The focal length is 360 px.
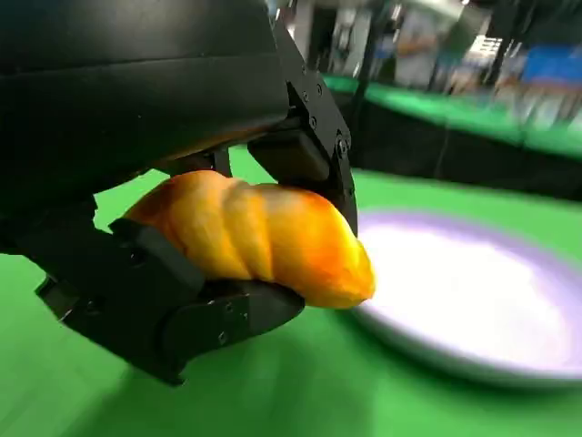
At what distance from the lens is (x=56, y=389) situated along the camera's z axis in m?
0.15

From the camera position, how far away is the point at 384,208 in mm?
429

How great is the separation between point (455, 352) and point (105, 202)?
320 mm

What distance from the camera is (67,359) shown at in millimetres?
163

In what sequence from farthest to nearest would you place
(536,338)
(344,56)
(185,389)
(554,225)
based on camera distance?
(344,56)
(554,225)
(536,338)
(185,389)

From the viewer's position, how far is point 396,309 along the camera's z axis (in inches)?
9.02

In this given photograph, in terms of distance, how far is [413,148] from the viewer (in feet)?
3.14

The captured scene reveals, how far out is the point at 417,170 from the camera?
38.00 inches

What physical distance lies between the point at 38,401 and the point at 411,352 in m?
0.17

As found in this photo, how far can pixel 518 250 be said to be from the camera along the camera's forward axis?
0.31 meters

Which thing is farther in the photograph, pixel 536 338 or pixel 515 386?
pixel 536 338

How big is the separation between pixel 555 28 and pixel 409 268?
2443 mm

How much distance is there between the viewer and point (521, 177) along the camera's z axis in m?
0.91

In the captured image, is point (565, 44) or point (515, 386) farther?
point (565, 44)

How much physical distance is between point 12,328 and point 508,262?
0.35 meters

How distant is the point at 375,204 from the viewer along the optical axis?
1.430ft

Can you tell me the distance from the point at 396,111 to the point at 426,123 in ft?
0.28

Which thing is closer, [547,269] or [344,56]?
[547,269]

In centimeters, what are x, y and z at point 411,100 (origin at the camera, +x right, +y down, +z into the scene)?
(33.3, -34.5, 102.9)

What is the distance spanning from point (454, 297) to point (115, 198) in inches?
12.50

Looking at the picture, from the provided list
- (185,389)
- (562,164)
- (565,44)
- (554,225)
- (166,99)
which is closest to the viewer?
(166,99)

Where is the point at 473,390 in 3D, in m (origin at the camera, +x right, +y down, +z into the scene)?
(0.089, 0.086, 0.179)

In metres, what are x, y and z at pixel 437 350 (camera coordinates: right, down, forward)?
(0.068, 0.062, 0.170)
